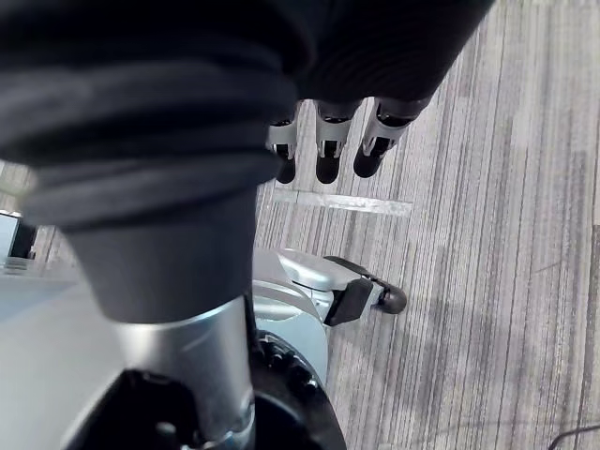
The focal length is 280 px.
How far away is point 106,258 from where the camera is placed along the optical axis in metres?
0.06

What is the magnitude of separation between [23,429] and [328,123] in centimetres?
16.5

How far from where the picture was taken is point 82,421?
7.1cm

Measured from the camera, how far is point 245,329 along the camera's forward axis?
0.08m

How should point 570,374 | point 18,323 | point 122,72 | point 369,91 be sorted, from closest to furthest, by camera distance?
1. point 122,72
2. point 369,91
3. point 18,323
4. point 570,374

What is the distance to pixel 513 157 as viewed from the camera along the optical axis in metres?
0.52

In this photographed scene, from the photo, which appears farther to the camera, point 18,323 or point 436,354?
point 436,354

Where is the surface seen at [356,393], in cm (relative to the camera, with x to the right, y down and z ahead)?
(11.8, 29.0, 51.9)

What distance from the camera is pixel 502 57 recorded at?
22.00 inches

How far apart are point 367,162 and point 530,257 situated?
47.6 centimetres

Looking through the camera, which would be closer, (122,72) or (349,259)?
(122,72)

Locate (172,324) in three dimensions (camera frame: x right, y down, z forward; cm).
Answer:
(-2.9, 2.2, 6.9)

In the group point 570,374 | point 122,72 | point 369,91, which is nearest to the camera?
point 122,72

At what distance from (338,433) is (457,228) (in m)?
0.51

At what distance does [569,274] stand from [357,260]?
34.5 centimetres

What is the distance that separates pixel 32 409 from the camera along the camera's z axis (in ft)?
0.26

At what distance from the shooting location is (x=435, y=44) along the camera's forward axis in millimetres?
62

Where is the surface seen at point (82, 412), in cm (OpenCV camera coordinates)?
(-5.9, 5.0, 7.9)

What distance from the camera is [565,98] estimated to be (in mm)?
516

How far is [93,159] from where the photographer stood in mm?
53

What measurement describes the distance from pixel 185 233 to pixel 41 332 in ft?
0.28

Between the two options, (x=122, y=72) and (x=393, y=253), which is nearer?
(x=122, y=72)

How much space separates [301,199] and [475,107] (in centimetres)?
38.4
